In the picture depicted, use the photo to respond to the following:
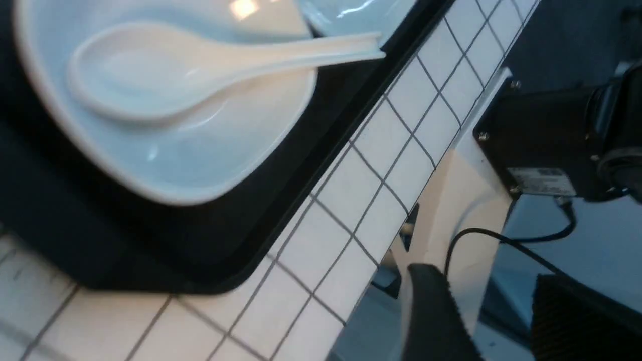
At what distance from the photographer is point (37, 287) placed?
200mm

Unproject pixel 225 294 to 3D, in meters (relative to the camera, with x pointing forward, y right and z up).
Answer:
(0.254, -0.055, -0.061)

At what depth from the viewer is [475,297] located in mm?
453

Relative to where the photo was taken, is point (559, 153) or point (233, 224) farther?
point (559, 153)

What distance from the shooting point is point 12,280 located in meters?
0.194

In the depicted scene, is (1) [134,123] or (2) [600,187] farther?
(2) [600,187]

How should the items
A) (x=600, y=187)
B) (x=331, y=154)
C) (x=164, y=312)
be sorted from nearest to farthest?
(x=164, y=312)
(x=331, y=154)
(x=600, y=187)

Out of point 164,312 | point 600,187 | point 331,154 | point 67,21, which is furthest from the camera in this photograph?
point 600,187

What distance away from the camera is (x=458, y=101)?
1.228 feet

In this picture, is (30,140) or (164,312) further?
(164,312)

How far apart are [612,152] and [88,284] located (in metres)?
0.336

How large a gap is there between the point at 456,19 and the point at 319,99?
157 millimetres

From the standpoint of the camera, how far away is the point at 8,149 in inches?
6.52

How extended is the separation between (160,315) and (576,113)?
324 millimetres

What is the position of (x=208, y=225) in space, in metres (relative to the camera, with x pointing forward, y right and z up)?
(0.247, -0.062, -0.021)

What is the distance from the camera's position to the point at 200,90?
23.6cm

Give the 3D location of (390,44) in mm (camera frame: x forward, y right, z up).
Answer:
(316, 47, 99)

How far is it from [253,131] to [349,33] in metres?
0.099

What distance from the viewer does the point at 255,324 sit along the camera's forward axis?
0.268 m

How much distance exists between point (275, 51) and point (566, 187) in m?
0.284

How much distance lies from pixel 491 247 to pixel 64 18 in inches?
15.97

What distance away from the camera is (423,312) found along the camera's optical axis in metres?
0.091

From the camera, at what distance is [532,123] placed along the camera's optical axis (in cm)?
37.4
